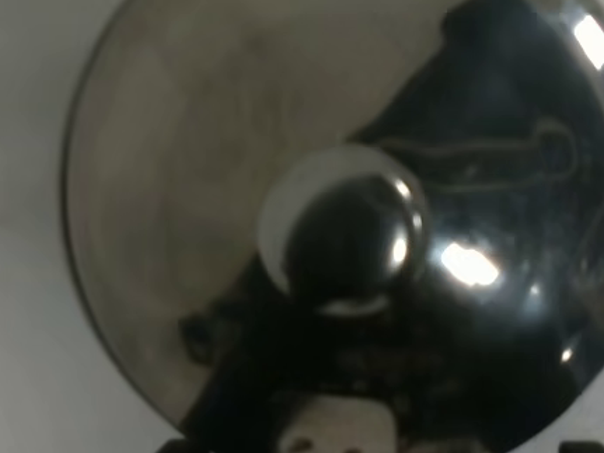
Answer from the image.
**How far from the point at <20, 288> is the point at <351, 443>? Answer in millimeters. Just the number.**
132

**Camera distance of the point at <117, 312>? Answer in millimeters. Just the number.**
104

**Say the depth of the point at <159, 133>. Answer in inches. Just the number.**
3.9

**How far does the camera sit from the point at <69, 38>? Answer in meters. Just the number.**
0.204

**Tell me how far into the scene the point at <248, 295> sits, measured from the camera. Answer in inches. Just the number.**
3.8

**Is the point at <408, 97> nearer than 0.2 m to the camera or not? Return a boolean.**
True

